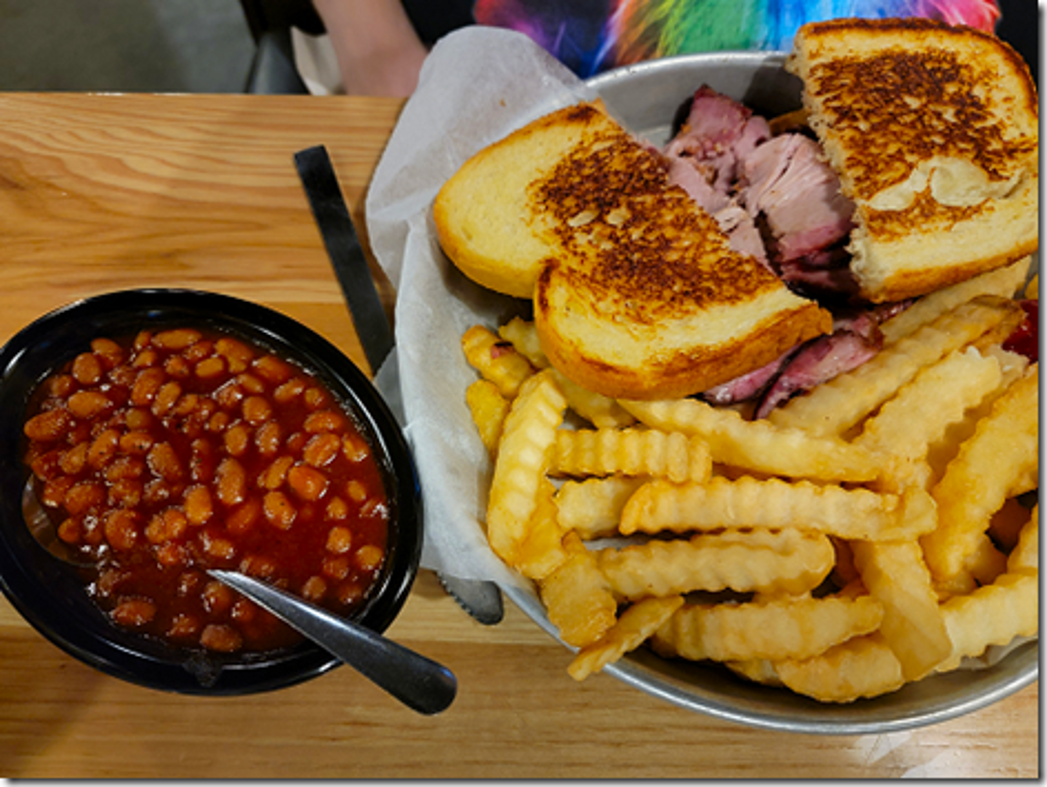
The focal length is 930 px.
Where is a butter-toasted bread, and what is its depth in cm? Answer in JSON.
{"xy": [617, 260], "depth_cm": 34.1}
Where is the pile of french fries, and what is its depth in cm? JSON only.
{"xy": [781, 504], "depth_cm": 28.4}
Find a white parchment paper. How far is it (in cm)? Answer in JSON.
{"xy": [438, 293], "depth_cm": 34.9}
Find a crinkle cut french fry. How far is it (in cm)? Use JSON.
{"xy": [777, 508], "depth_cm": 28.4}
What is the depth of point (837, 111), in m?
0.354
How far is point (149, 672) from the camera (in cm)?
28.4
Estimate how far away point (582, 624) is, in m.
0.279
